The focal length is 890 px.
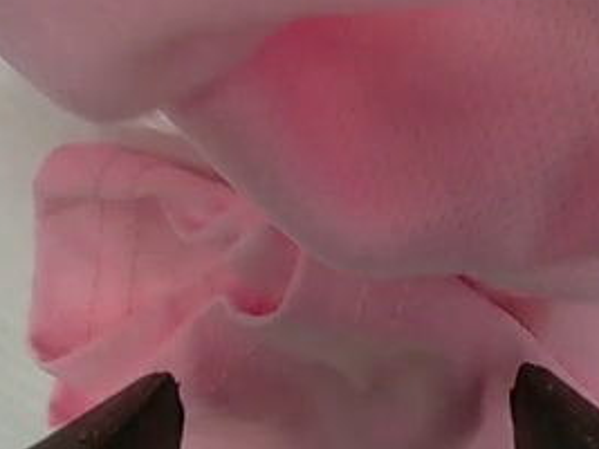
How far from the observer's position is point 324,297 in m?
0.150

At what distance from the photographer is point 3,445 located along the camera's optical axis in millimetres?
185

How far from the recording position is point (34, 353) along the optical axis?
0.173 meters

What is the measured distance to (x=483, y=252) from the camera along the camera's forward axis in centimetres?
10.0

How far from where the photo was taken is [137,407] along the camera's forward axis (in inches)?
4.94

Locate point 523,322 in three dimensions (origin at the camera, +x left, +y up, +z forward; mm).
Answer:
(-39, -17, 152)

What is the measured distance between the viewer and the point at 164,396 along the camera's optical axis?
0.138 metres

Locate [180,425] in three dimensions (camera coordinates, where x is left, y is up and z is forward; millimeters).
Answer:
(20, -33, 148)

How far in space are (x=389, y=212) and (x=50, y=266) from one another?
0.293 ft

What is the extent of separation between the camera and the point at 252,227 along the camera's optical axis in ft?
0.502

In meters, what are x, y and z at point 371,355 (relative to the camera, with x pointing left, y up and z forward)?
(-0.013, -0.023, 0.154)

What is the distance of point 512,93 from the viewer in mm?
92

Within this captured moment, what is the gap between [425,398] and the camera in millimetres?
154

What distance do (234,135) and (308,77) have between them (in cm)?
1.1

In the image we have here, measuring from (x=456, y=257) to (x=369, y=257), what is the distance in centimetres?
1.0

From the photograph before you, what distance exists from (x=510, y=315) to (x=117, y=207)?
7.2 cm

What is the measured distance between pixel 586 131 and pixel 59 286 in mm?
109

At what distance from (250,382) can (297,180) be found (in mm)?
71
